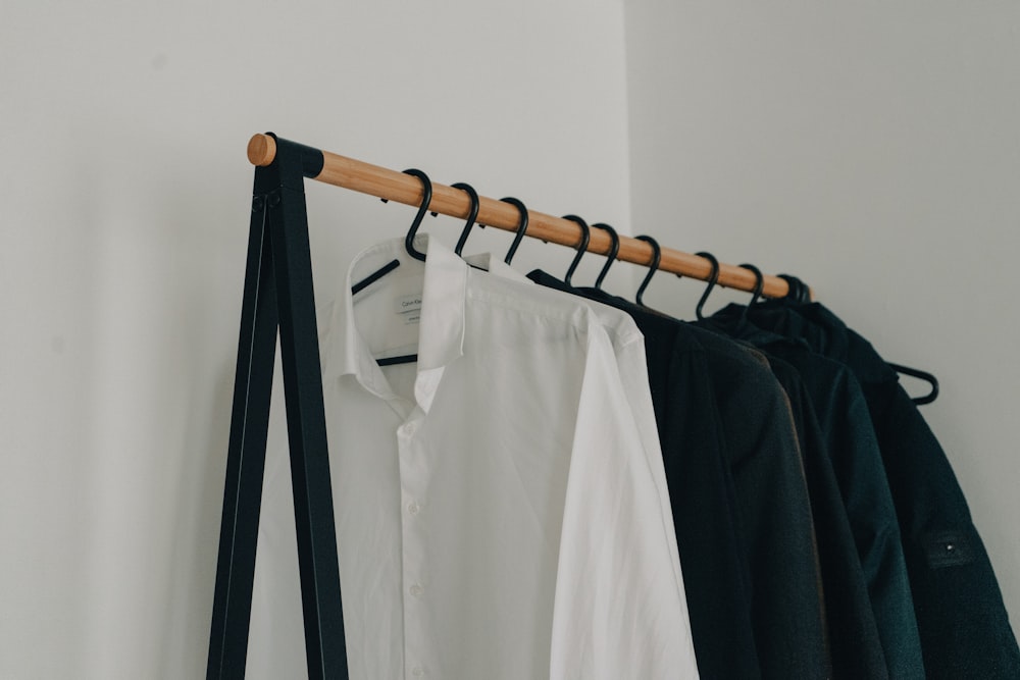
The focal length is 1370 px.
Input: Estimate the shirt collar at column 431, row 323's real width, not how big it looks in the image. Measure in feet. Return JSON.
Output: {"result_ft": 0.5}
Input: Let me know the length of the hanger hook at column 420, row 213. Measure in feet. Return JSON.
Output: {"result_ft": 0.3}
